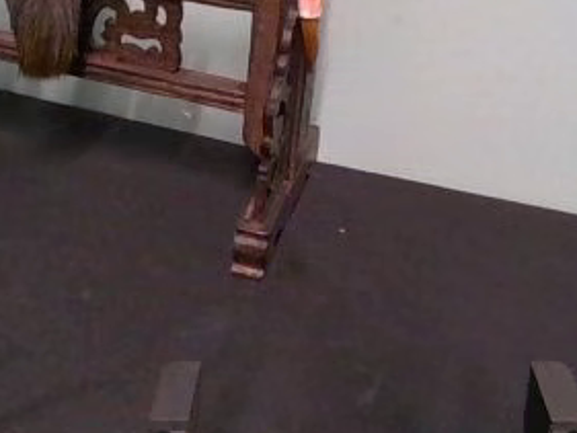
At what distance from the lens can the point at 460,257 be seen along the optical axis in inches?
13.80

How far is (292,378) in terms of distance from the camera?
0.29 metres

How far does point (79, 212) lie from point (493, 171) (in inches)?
7.54

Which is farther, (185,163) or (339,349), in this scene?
(185,163)

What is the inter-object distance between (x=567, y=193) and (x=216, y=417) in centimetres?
20.3

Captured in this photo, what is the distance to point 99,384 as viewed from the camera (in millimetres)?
279

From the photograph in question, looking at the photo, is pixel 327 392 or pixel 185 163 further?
pixel 185 163

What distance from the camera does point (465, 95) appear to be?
0.37 metres

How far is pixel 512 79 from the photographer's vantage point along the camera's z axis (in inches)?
14.00

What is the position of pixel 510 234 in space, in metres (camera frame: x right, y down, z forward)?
(0.101, 0.008, 0.365)

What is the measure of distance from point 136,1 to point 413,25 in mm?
123

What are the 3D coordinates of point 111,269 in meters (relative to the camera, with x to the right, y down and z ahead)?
(-0.070, 0.021, 0.329)

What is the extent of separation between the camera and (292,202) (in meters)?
0.37

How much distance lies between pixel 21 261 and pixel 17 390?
0.07 metres

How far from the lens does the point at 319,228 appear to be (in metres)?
0.36

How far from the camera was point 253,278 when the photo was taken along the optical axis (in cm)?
33.0

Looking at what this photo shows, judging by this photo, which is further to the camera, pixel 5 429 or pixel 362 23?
pixel 362 23

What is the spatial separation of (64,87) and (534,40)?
244mm

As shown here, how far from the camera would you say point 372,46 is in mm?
367

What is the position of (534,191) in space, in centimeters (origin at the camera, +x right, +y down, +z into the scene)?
(11.8, -1.2, 38.2)
